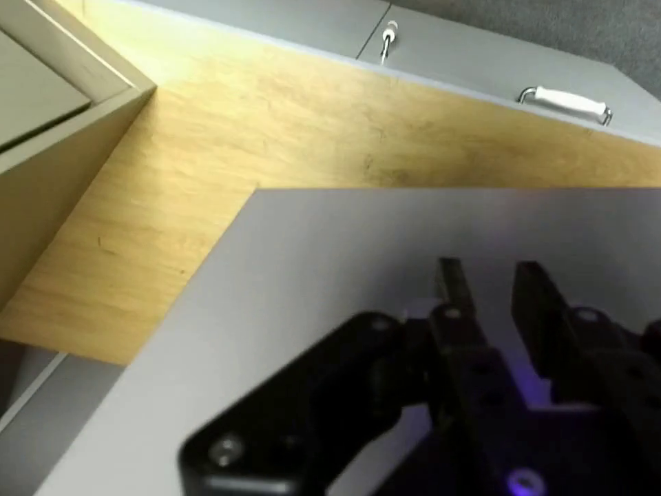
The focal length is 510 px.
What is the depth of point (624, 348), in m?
0.11
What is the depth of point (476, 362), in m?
0.10
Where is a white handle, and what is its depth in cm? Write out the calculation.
Location: (572, 102)
Opposite edges: (522, 92), (612, 115)
Size in pixels = √((612 − 522)² + (115 − 92)²) = 93 px
True size ≈ 13.8 cm
Depth = focal length × true size / size in pixels = 510 × 13.8 / 93 = 75.7 cm
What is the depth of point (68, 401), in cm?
127.0
